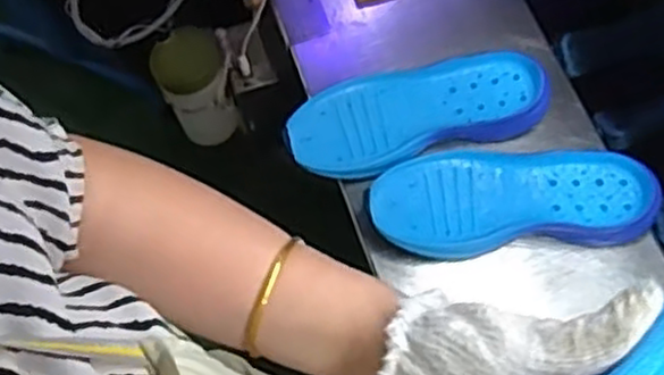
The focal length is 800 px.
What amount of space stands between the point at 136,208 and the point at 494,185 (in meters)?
0.41

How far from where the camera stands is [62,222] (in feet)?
1.14

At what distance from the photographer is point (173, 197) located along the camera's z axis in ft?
1.29

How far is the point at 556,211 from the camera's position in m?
0.70

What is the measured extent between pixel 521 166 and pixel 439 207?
0.08m

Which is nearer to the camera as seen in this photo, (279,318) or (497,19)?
(279,318)

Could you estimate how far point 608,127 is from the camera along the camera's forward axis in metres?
0.81

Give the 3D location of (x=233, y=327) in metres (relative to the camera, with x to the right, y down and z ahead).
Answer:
(-0.047, 0.066, 0.387)

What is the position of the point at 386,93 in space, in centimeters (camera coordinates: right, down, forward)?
(5.1, -8.9, 75.6)

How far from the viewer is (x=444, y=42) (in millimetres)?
822

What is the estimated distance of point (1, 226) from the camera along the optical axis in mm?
264

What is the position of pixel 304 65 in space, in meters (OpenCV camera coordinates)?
(-0.028, -0.125, 0.815)

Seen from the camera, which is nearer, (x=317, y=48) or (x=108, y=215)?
(x=108, y=215)

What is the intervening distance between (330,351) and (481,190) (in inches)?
14.44

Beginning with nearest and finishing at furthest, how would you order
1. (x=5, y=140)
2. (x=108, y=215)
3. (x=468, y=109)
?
(x=5, y=140) < (x=108, y=215) < (x=468, y=109)

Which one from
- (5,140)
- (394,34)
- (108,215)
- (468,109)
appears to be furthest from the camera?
(394,34)

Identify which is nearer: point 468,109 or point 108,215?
point 108,215

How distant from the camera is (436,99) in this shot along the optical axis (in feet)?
2.46

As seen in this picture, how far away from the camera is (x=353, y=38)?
0.82 meters

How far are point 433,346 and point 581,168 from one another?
1.347ft

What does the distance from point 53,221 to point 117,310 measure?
0.07 meters

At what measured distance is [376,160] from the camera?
2.380 feet

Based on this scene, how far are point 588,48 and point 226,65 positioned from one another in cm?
38.6
